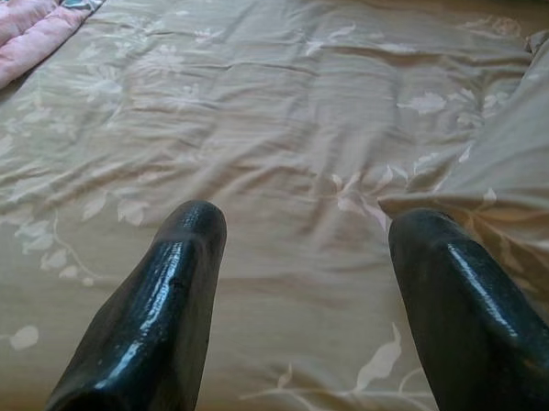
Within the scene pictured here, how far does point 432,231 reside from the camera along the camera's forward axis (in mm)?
81

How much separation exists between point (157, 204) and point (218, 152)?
0.346 ft

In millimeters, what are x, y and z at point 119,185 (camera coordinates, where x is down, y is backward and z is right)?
(-23, -428, -179)

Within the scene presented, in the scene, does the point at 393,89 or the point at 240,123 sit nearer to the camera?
the point at 240,123

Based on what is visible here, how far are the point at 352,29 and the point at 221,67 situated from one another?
0.28m

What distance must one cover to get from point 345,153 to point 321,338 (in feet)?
0.81

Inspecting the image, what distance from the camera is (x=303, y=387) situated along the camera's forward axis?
31.3 centimetres

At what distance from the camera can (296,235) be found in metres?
0.40

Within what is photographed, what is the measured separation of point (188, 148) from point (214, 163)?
0.04 meters

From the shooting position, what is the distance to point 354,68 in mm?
618

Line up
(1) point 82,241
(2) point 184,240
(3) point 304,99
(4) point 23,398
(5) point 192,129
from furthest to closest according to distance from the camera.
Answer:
(3) point 304,99, (5) point 192,129, (1) point 82,241, (4) point 23,398, (2) point 184,240

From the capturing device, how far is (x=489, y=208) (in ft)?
1.01

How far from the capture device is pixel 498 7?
0.79m

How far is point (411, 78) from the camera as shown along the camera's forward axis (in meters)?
0.61

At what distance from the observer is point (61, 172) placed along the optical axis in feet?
1.42

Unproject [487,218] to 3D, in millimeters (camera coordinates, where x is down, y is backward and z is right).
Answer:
(12, -310, 183)

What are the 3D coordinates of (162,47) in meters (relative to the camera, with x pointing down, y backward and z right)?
(-0.267, -0.616, -0.187)

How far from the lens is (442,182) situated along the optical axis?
459 millimetres

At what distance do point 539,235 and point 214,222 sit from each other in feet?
1.03

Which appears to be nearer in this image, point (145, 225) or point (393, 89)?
point (145, 225)

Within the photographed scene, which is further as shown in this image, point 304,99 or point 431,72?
point 431,72

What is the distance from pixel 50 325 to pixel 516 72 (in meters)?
0.78

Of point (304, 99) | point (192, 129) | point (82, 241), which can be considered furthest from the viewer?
point (304, 99)
